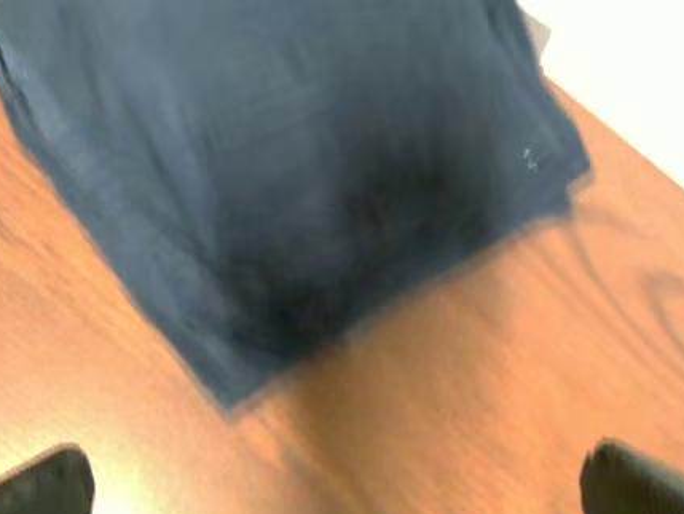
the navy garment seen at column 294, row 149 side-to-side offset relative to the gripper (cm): left 2.4
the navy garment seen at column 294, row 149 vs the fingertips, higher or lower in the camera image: higher
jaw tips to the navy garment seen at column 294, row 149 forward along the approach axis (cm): 22.2
